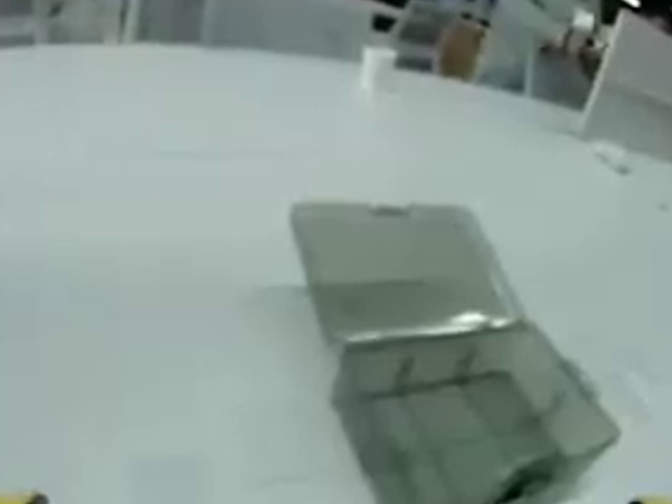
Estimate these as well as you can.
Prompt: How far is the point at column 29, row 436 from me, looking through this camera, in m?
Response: I'd say 0.240 m.

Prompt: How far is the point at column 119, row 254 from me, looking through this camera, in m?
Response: I'd say 0.400 m.

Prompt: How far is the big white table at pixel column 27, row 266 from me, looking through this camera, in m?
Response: I'd say 0.360 m.

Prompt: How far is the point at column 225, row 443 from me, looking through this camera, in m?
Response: I'd say 0.276 m.

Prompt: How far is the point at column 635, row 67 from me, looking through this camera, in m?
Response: I'd say 1.108 m.

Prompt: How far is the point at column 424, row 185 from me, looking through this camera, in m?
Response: I'd say 0.652 m.

